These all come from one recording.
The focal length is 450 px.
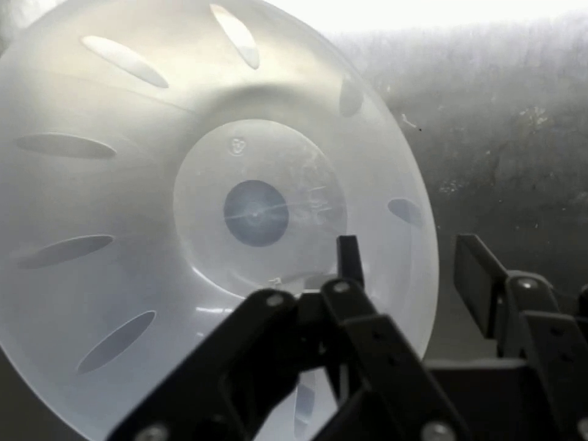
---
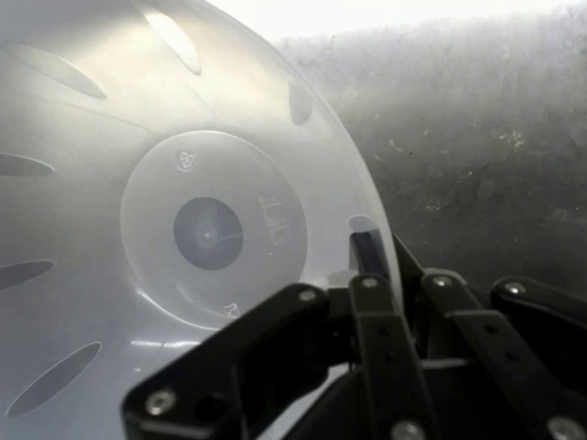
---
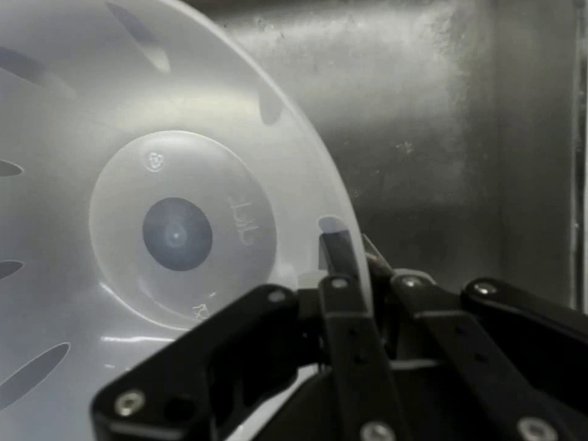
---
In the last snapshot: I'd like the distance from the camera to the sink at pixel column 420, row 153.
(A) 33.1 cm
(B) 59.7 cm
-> A
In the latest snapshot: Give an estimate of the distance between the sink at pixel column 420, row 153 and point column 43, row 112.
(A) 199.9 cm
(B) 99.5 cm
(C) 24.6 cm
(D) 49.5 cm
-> C
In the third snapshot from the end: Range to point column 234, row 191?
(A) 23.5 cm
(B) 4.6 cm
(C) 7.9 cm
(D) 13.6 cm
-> A
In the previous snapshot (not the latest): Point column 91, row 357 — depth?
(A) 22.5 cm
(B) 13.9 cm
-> A
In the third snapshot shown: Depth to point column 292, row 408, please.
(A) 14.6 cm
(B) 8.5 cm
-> B
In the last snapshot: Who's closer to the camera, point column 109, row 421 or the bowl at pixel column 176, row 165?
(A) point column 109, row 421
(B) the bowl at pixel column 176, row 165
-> A
